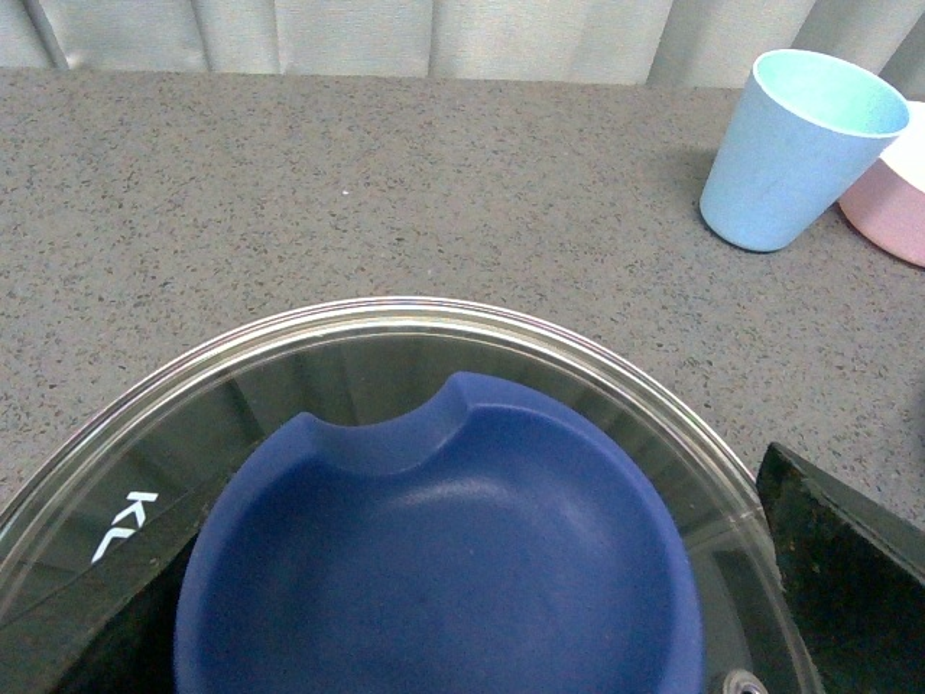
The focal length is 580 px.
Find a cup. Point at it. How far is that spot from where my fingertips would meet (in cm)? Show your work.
Where the fingertips would meet: pixel (520, 461), depth: about 10.2 cm
Cup: pixel (798, 155), depth: about 26.9 cm
Forward = object depth - fingertip depth = 26.9 - 10.2 = 16.7 cm
Right of the fingertips: about 14.8 cm
Down from the fingertips: about -11.3 cm
Straight-line distance = sqrt(forward^2 + right^2 + down^2) = sqrt(16.7^2 + 14.8^2 + (-11.3)^2) = 25.0 cm
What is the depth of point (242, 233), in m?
0.282
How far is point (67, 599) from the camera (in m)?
0.063
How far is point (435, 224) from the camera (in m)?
0.305
